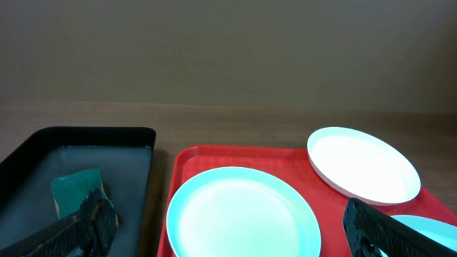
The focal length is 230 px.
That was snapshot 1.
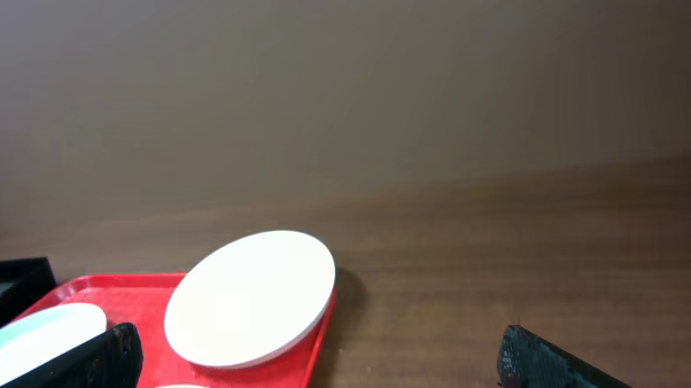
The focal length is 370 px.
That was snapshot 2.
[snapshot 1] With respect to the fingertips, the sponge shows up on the left side of the frame.
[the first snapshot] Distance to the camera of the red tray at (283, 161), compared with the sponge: farther.
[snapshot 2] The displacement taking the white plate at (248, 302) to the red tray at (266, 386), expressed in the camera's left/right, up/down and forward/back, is 3.5 cm to the right, 4.4 cm down and 10.1 cm back.
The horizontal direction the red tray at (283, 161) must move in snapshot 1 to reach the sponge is left.
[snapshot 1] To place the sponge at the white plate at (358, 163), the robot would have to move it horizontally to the right in the image.
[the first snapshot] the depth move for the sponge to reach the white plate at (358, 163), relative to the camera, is farther
